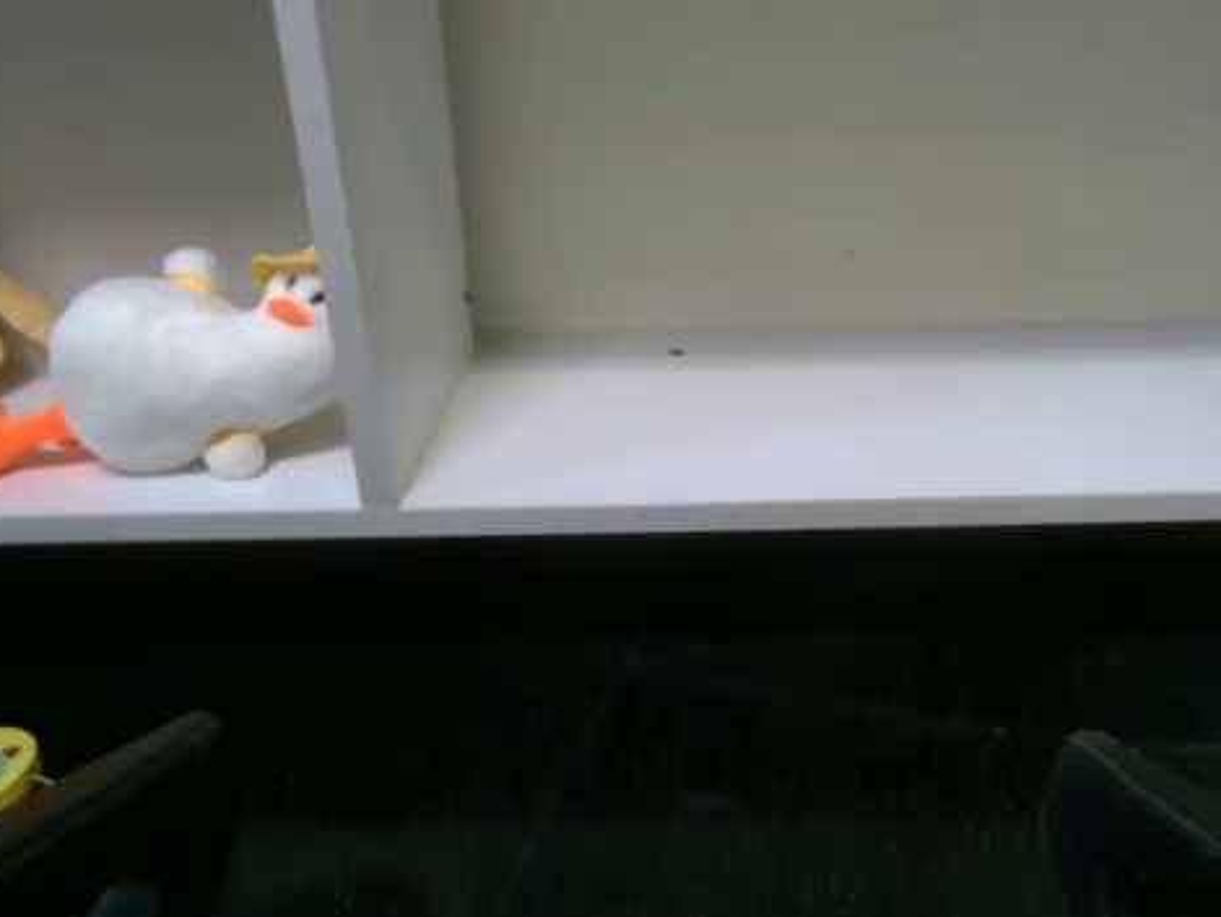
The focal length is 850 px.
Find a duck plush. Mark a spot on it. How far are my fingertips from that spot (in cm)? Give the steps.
Where the fingertips would meet: pixel (645, 737), depth ~ 9.9 cm
Duck plush: pixel (188, 372), depth ~ 31.2 cm
Ahead = object depth - fingertip depth = 31.2 - 9.9 = 21.3 cm
Right of the fingertips ~ -16.7 cm
Down from the fingertips ~ -6.9 cm
Straight-line distance = sqrt(ahead**2 + right**2 + down**2) = sqrt(21.3**2 + (-16.7)**2 + (-6.9)**2) = 27.9 cm
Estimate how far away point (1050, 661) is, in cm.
36.7
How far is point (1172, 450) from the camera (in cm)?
34.3
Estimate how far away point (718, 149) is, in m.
0.427
